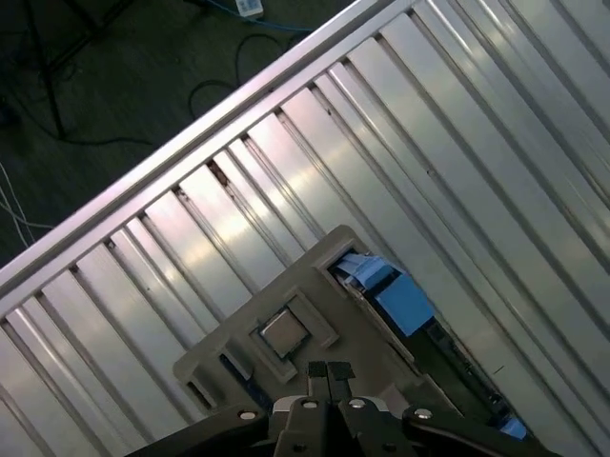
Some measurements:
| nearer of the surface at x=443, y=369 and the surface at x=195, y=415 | The surface at x=443, y=369. |
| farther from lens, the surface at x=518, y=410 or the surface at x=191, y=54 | The surface at x=191, y=54. |
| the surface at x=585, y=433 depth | 351 millimeters. |
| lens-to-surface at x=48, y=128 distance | 1191 millimeters. |
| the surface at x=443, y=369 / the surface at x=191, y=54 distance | 1270 millimeters. |
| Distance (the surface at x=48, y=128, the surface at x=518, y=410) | 1413 millimeters. |
